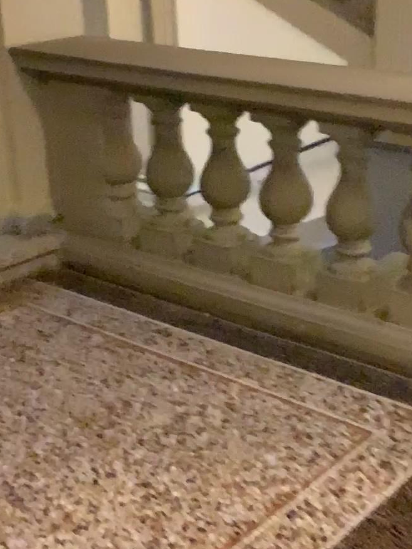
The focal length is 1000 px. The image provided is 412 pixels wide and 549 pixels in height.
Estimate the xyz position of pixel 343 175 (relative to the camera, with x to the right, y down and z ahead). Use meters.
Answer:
(0.43, -0.31, 3.12)

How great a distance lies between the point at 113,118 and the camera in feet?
12.1

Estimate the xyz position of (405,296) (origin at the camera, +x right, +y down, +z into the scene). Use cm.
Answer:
(61, 7, 302)

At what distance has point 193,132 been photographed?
3495mm

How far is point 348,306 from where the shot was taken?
3.20m

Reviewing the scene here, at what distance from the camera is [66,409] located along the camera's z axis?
2955 mm

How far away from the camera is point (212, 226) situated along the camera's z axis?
3.53 meters

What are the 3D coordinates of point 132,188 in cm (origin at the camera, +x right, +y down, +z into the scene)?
(-27, -32, 372)

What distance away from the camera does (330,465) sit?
2.60m

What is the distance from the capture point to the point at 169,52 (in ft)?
11.2

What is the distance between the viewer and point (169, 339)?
336 cm

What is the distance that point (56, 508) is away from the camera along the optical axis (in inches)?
98.5

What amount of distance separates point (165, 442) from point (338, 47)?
149 cm
